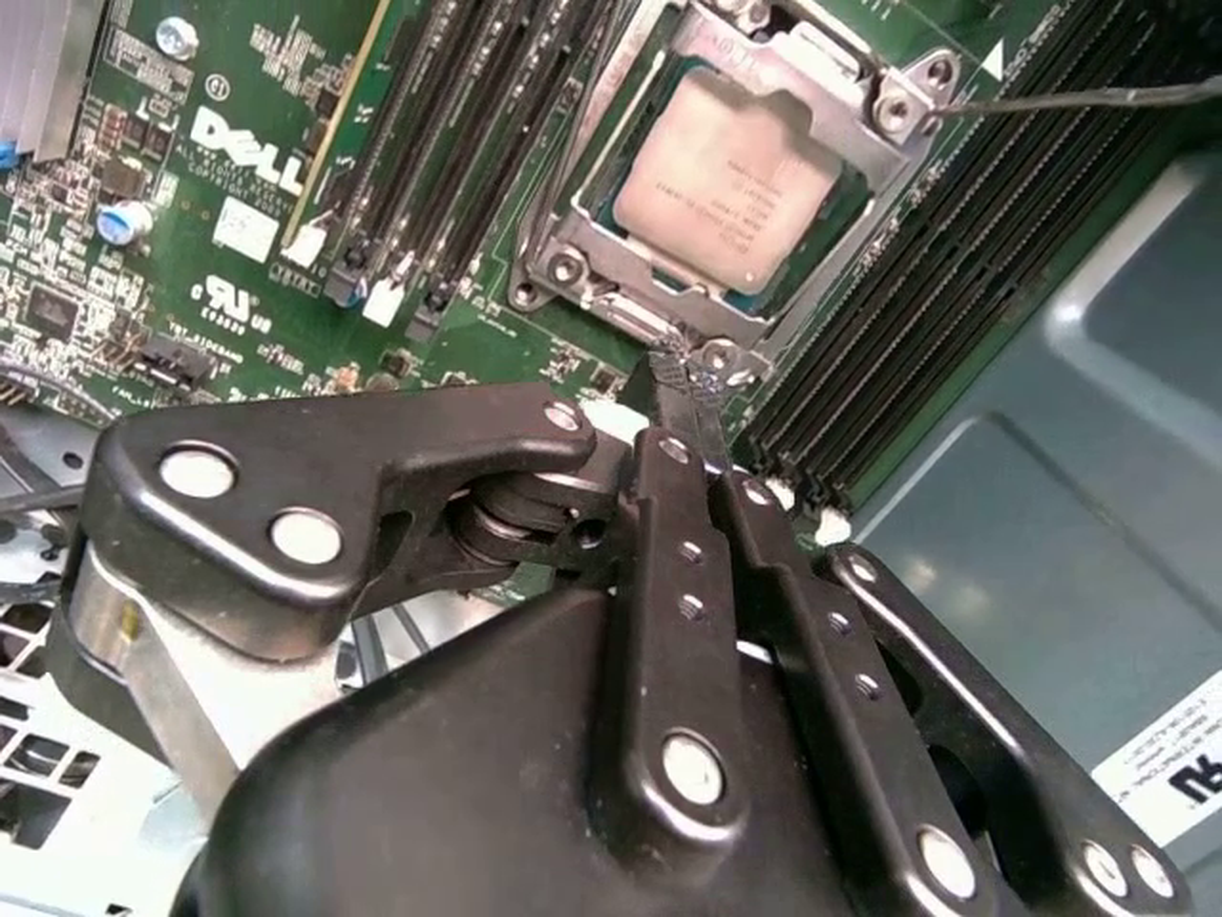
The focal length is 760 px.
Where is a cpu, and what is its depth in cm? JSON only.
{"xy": [736, 176], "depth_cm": 17.4}
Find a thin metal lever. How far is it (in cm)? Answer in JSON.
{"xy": [1070, 100], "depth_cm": 13.5}
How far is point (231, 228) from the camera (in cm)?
18.4
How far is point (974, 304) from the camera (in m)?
0.197
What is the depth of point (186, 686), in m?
0.063
